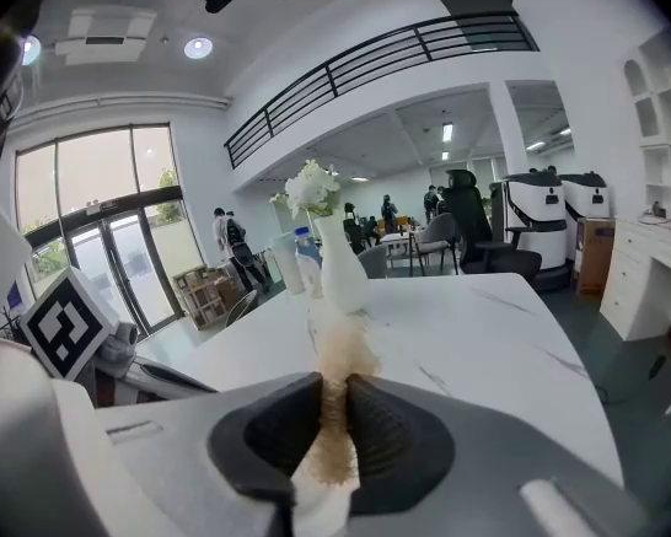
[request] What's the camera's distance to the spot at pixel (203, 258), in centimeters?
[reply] 360.0 centimeters.
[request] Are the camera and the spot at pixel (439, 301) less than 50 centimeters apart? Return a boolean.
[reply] True
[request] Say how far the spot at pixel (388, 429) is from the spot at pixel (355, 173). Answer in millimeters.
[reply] 5643 millimeters.
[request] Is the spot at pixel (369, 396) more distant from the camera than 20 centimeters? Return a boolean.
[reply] False
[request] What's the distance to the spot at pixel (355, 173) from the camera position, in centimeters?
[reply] 495.5 centimeters.
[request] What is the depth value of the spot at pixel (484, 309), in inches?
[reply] 10.7 inches.
